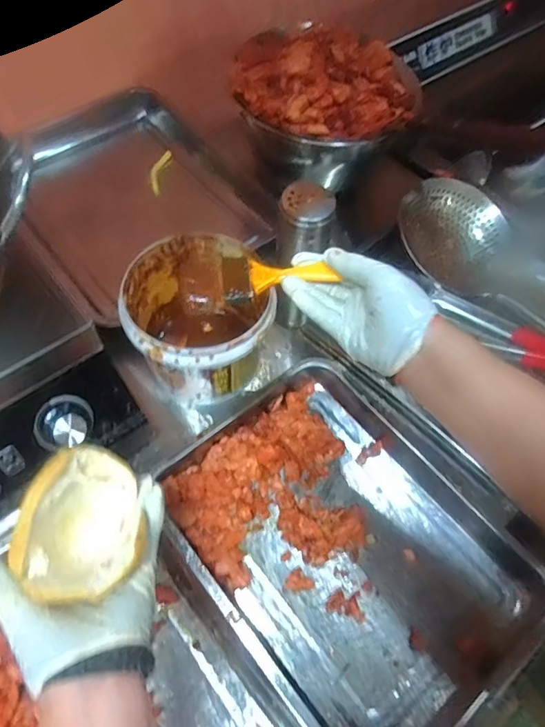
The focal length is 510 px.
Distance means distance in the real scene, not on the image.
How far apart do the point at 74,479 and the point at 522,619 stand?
0.479 meters

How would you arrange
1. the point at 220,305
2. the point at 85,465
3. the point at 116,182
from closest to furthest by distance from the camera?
the point at 85,465, the point at 220,305, the point at 116,182

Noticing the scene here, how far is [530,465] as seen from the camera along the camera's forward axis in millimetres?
356

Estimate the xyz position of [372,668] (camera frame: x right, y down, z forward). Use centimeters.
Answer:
(10.1, 31.0, 52.2)

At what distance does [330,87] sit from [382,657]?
727 millimetres

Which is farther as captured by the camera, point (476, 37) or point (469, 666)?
point (476, 37)

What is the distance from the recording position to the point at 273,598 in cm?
54.7

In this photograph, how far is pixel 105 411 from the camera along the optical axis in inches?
21.14

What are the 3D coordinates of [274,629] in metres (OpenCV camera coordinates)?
(0.002, 0.274, 0.530)

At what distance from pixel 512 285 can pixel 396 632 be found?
0.544m

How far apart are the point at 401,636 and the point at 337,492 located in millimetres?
164

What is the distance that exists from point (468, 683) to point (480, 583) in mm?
99

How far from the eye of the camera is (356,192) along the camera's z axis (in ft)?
2.971

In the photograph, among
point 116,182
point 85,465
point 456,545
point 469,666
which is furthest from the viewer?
point 116,182

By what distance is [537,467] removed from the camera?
1.159 ft

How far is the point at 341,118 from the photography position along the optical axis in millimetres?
741

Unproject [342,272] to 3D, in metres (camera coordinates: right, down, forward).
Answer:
(0.063, -0.082, 0.462)

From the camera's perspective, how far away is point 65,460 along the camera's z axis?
37.3 centimetres

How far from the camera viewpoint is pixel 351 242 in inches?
37.39

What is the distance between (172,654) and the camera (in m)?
0.520

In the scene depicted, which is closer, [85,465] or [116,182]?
[85,465]

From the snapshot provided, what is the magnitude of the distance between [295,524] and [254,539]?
0.161 ft

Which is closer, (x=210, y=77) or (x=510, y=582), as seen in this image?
(x=510, y=582)
